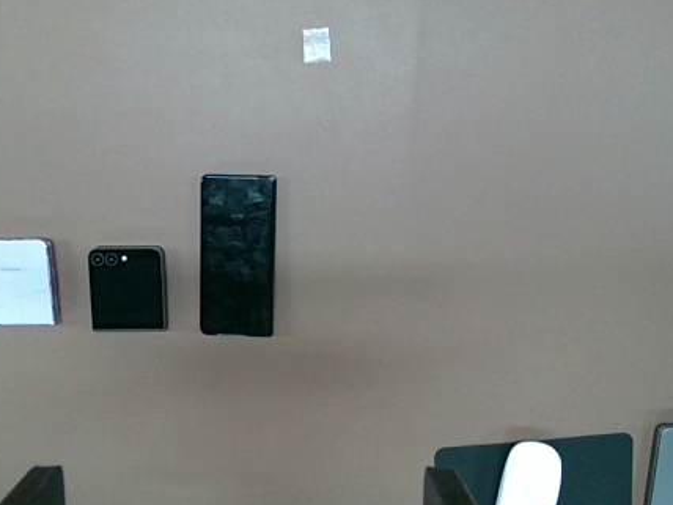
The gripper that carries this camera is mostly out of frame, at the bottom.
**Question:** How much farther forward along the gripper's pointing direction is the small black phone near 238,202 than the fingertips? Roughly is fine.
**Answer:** 0.42 m

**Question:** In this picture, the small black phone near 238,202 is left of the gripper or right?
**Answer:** left

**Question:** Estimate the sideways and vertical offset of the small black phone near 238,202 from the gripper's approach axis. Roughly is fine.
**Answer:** left 0.03 m and up 0.07 m

